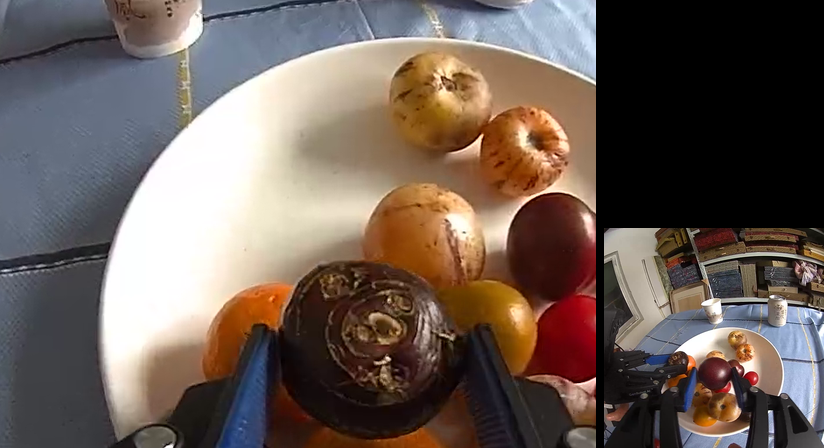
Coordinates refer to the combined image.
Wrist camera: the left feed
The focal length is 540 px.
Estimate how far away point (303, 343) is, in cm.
11.0
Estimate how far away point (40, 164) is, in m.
0.24
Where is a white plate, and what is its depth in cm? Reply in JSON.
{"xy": [168, 189], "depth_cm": 19.0}
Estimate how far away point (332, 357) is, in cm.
10.6
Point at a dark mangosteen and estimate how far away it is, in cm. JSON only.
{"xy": [374, 348], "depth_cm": 10.7}
